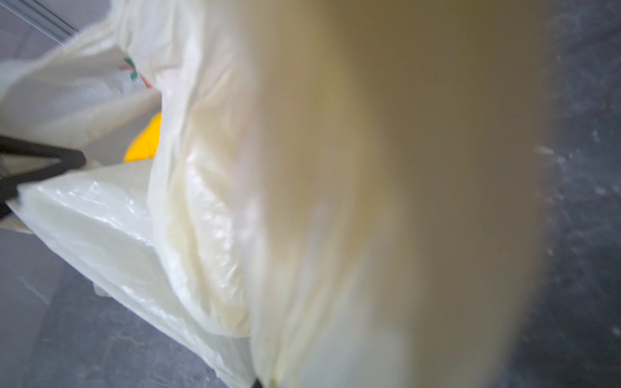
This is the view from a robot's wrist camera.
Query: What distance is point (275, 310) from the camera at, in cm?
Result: 12.2 cm.
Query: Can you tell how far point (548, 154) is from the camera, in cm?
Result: 13.1 cm.
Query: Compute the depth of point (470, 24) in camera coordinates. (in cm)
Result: 17.7 cm.
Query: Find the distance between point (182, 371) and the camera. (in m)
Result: 0.220 m.
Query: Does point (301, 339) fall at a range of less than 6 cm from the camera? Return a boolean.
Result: False
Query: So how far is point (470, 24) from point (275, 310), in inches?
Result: 9.9 in.
